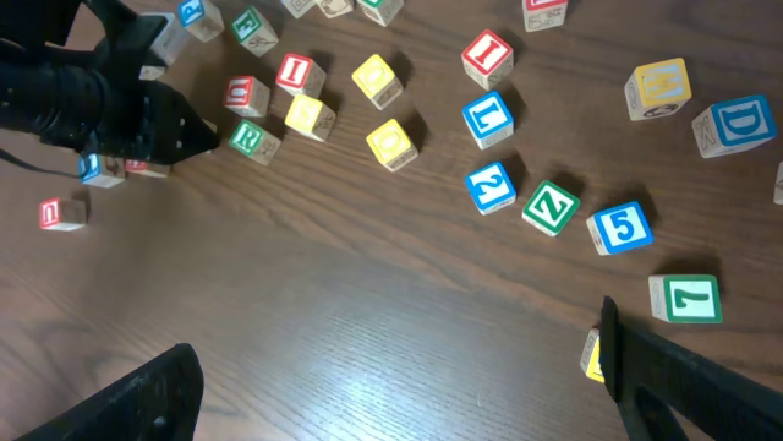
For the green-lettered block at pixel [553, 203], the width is 1.2 inches.
